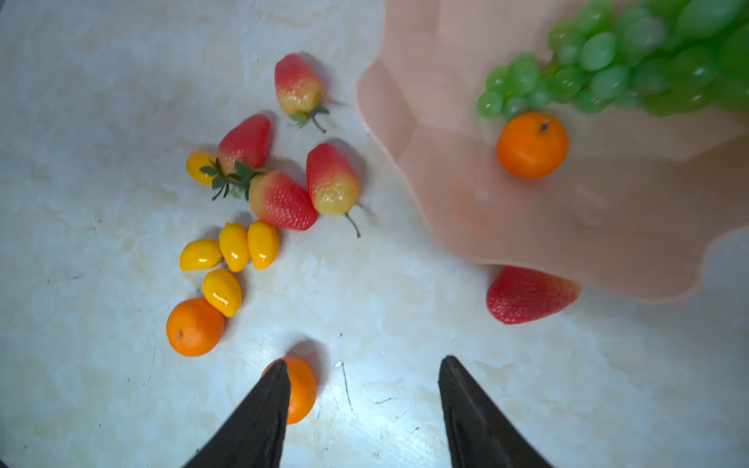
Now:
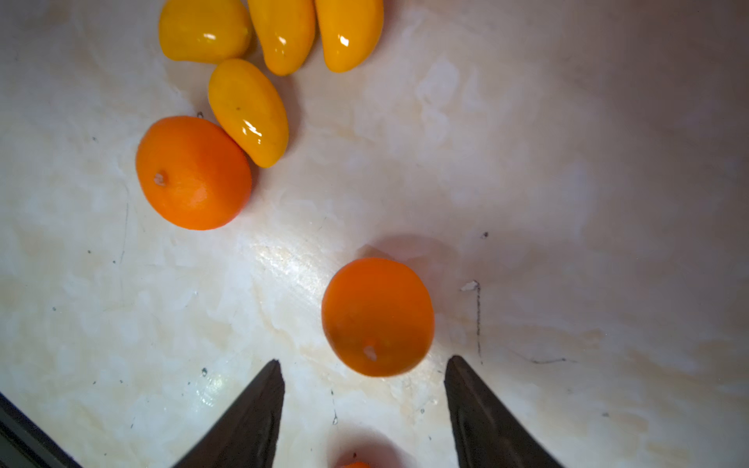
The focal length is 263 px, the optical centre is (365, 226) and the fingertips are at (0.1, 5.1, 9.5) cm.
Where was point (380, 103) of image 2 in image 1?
[284, 276]
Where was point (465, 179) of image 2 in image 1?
[327, 307]
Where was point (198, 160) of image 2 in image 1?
[197, 322]
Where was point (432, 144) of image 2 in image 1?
[310, 292]
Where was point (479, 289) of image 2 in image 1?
[343, 365]
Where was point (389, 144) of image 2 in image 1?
[291, 295]
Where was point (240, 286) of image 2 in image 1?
[219, 386]
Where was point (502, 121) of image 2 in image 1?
[338, 278]
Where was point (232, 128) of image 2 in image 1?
[213, 301]
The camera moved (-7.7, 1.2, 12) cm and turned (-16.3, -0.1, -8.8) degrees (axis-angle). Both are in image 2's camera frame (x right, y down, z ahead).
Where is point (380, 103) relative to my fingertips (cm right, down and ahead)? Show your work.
In image 1: (284, 276)
Lens distortion: small
Corrected for the turn = (284, 276) rotated by (16.3, 0.1, 8.8) degrees = (284, 188)
Disparity in x = 284 - 380 = -96 px
Pixels from centre = 284 - 365 = -81 px
Depth = (focal length · move right - pixels from centre · move ahead) / disparity = (263 · (-7.7) - (-81) · 12) / (-96) = (-2025.1 - (-972)) / (-96) = -1053.1 / (-96) = 11.0 cm
Right of the camera ≈ 0.6 cm
Down from the camera ≈ -4.8 cm
Offset = (right, down, depth) - fingertips = (0.6, -4.8, 11.0) - (0.1, 5.1, 9.5) = (0.5, -9.9, 1.5) cm
Between the fingers? no
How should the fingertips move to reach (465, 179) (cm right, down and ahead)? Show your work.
In image 1: (327, 307)
Lens distortion: small
Corrected for the turn = (327, 307) rotated by (16.3, 0.1, 8.8) degrees = (323, 224)
Disparity in x = 323 - 465 = -142 px
Pixels from centre = 323 - 365 = -42 px
Depth = (focal length · move right - pixels from centre · move ahead) / disparity = (263 · (-7.7) - (-42) · 12) / (-142) = (-2025.1 - (-504)) / (-142) = -1521.1 / (-142) = 10.7 cm
Right of the camera = (x - centre x) · depth / focal length = (465 - 365) · 10.7 / 263 = 4.1 cm
Down from the camera = (y - centre y) · depth / focal length = (179 - 226) · 10.7 / 263 = -1.9 cm
Offset = (right, down, depth) - fingertips = (4.1, -1.9, 10.7) - (0.1, 5.1, 9.5) = (4.0, -7.0, 1.2) cm
Between the fingers? no
